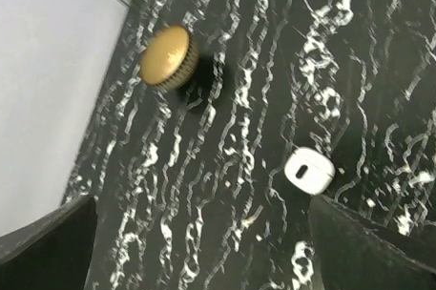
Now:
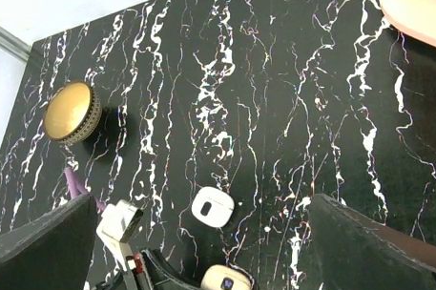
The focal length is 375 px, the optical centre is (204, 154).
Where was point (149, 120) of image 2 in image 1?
[246, 71]
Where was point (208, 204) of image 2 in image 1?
[305, 167]
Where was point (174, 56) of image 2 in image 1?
[281, 1]
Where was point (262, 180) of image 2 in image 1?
[372, 148]
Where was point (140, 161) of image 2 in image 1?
[234, 114]
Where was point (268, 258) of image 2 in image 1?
hidden
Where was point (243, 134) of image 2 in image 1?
[354, 92]
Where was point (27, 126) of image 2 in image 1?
[124, 70]
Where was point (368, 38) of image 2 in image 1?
out of view
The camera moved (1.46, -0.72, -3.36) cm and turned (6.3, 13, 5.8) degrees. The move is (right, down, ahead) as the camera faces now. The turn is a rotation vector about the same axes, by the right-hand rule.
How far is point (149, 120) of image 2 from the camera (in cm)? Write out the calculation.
Match in image 1: (246, 71)
Lens distortion: small
Without the rotation = (246, 71) rotated by (-6.3, -13, -5.8) degrees = (154, 114)
Shift in y = 114 − 120 = -6 px, too small to triangulate
Estimated depth ≈ 60.2 cm
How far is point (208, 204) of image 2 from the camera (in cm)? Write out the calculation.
Match in image 1: (305, 167)
Lens distortion: small
Without the rotation = (305, 167) rotated by (-6.3, -13, -5.8) degrees = (221, 202)
Shift in x = 221 − 208 = 13 px
Pixels from centre = 221 − 204 = 17 px
Depth = (focal length × move right − pixels from centre × move ahead) ÷ shift = (375 × 1.46 − 17 × (-3.36)) ÷ 13 = (547.5 − (-57.12)) ÷ 13 = 604.62 ÷ 13 = 46.5 cm
